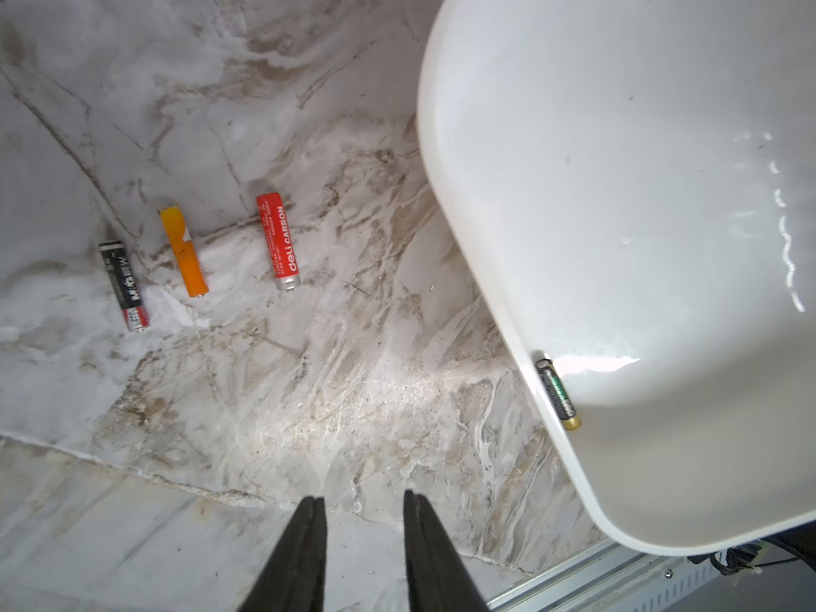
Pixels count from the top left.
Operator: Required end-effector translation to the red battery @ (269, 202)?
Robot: Left by 0.051 m, up by 0.058 m, forward by 0.122 m.
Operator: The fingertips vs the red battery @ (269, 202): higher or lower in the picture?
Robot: Lower.
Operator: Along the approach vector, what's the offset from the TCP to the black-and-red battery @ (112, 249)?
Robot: 0.101 m.
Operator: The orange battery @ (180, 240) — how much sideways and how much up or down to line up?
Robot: Left by 0.094 m, up by 0.042 m.
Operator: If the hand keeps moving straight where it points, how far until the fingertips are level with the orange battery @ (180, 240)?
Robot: 0.109 m.
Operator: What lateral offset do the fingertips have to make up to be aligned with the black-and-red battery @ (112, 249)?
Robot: Left by 0.123 m.
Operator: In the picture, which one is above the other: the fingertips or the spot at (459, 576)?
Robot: The fingertips.
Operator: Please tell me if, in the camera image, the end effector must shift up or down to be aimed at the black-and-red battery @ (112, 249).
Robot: Up.
